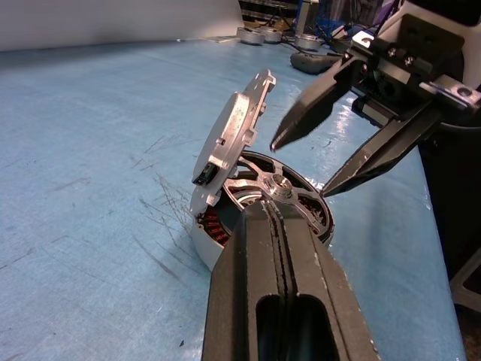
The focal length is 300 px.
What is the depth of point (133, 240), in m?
0.199
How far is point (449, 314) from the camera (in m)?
0.185
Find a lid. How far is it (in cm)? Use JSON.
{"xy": [233, 131], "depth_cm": 12.5}
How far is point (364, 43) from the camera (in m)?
0.168
